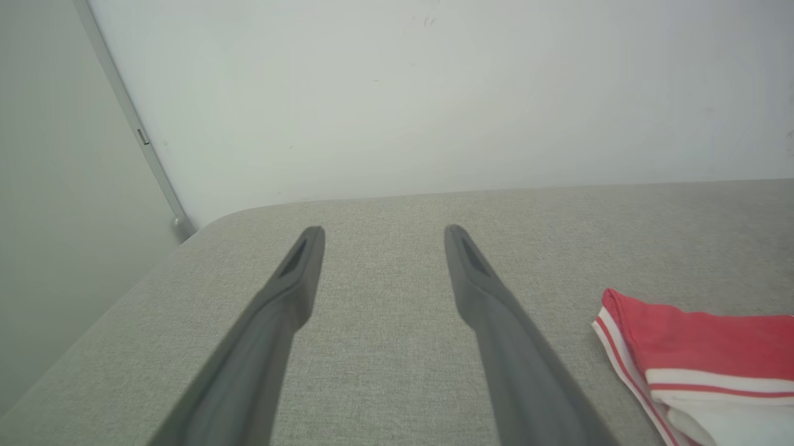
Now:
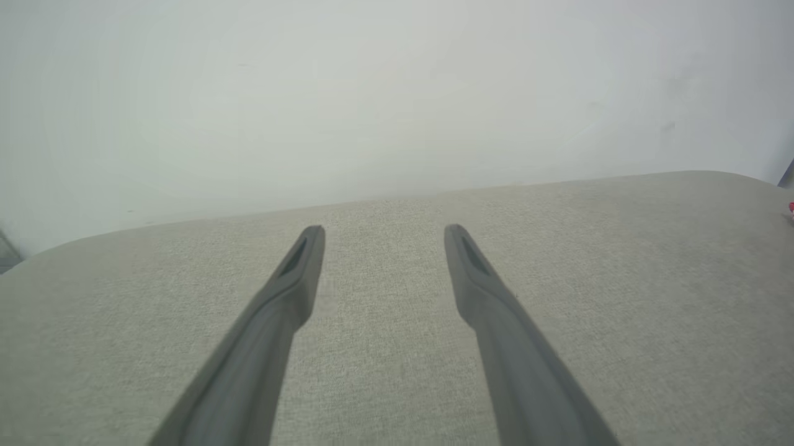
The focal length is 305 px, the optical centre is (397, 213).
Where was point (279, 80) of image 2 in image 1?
[398, 90]
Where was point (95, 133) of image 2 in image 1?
[257, 132]
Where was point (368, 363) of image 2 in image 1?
hidden
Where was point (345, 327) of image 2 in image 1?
hidden
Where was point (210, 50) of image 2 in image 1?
[347, 67]
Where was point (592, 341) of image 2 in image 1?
[676, 302]
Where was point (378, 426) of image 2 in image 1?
hidden
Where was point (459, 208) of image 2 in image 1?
[556, 198]
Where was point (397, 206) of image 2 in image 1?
[499, 195]
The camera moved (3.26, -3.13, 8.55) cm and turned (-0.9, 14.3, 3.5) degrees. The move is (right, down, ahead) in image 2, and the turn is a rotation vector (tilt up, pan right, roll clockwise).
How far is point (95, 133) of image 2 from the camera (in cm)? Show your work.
In image 1: (257, 132)
Lens distortion: too large to triangulate
Depth by eye ≈ 49.3 cm
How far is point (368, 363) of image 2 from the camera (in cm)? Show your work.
In image 1: hidden, so can't triangulate
Depth by eye ≈ 19.9 cm
